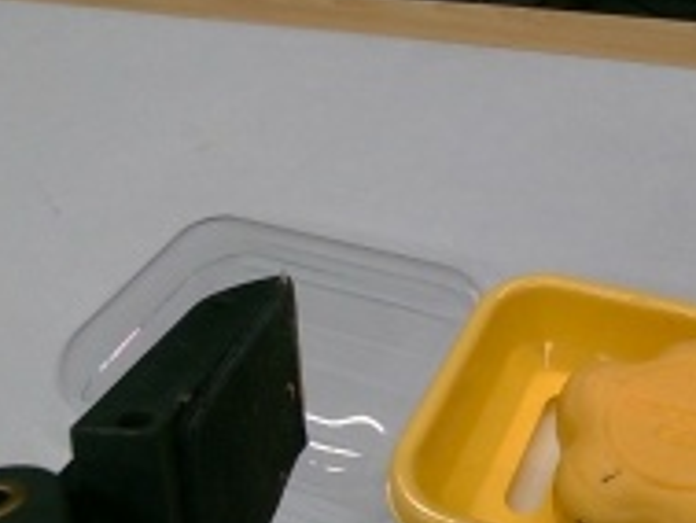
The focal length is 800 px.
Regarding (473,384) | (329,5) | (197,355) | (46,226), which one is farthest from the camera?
(329,5)

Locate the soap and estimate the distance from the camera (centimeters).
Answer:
(686, 458), 17.0 centimeters

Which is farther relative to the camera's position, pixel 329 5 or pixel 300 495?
pixel 329 5

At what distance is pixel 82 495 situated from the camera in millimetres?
70

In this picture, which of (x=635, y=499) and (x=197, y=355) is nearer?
(x=197, y=355)

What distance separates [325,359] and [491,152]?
13.1 cm

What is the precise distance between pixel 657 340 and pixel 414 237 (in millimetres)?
123

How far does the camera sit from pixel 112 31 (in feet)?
1.744

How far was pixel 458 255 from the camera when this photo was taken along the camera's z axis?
30.8cm

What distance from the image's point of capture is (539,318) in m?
0.240

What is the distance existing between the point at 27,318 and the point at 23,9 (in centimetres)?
32.4

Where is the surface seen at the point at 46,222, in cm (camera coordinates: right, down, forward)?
(-12.9, -1.6, 38.2)

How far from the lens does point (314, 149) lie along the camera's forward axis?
0.385 meters

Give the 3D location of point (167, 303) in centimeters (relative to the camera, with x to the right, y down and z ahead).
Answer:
(-6.6, 1.7, 32.2)

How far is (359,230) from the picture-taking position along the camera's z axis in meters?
0.332

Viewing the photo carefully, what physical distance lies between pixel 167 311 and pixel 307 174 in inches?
3.62

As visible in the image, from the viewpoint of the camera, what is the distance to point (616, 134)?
349 millimetres

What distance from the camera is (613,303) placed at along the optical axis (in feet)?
0.742
